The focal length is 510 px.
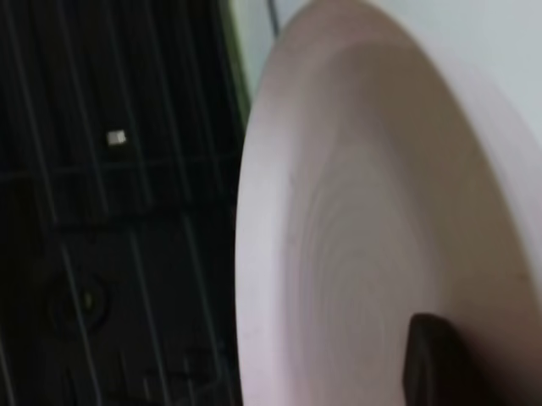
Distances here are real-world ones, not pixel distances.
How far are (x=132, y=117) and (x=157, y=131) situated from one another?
19 mm

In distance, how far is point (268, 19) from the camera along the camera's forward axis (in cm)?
42.3

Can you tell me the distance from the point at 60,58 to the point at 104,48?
1.20 inches

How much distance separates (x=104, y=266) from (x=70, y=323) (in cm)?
3.9

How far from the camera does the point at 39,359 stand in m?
0.297

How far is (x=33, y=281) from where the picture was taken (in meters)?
0.298

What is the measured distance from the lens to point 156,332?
346 mm

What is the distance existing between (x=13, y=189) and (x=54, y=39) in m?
0.094

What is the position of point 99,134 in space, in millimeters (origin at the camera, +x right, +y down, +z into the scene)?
(-103, -53, 328)

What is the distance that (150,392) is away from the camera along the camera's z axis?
34.1 centimetres

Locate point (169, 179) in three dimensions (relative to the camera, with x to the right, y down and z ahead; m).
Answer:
(-0.064, -0.027, 0.359)

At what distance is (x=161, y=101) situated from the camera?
0.358m

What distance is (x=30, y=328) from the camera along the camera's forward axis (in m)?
0.295

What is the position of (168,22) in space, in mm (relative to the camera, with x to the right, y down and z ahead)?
(-65, -138, 365)

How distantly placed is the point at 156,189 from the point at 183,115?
0.059 m

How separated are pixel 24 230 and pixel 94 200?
0.045 metres

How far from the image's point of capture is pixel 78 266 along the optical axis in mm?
315

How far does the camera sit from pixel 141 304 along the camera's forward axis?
340mm
